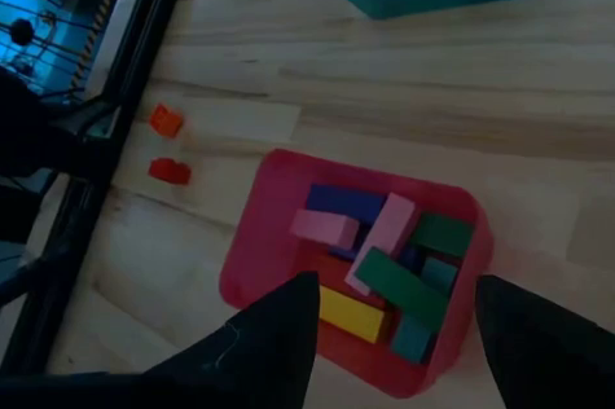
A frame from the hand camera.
1. How far away along the pointing direction is the long blocks at 382,245 from the gripper fingertips (centimeters)?
Around 18.0 cm.
